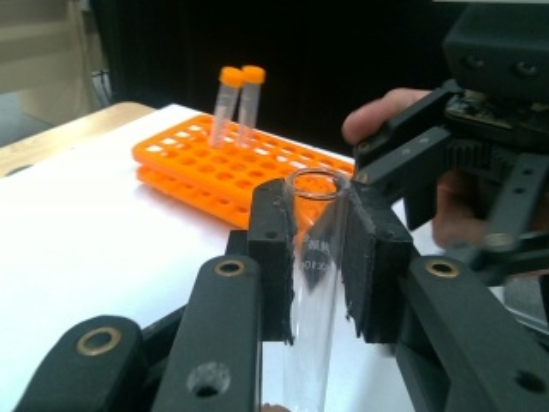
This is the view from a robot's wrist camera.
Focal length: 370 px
Question: Roughly how much farther back than point 482,72 is point 321,131? Tell me briefly.
Answer: Subtracting the depth of point 482,72 from that of point 321,131 gives 1005 millimetres.

Question: How far do you reckon point 321,131 is from point 242,212? Tell me briefly.
Answer: Going straight from point 321,131 to point 242,212 covers 855 millimetres.

Question: From the camera, how far is point 108,33? Tell me briefly.
Answer: Point 108,33 has a depth from the camera of 1268 millimetres.

Question: i need the depth for point 194,203
Tell me briefly.
Answer: The z-distance from the camera to point 194,203 is 365 millimetres.

